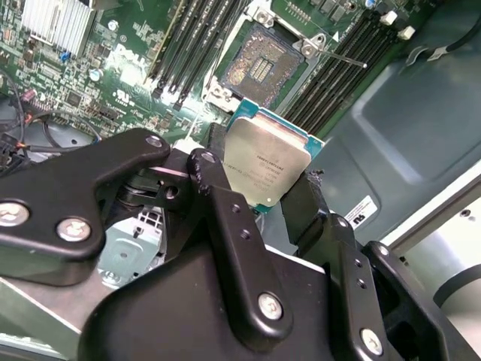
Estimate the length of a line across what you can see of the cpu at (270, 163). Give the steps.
Real size ~ 4.2 cm
Endpoints: (225, 137), (297, 179)
Size in the image = sqrt((297 - 225)**2 + (179 - 137)**2) = 83 px
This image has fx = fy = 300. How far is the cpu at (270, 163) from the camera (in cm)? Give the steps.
Depth = focal length * real size / size in the image = 300 * 4.2 / 83 = 15.2 cm
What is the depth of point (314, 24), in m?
0.239
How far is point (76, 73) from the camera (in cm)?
25.9
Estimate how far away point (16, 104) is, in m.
0.268
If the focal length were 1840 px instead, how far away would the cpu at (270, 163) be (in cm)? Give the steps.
Depth = focal length * real size / size in the image = 1840 * 4.2 / 83 = 93.1 cm
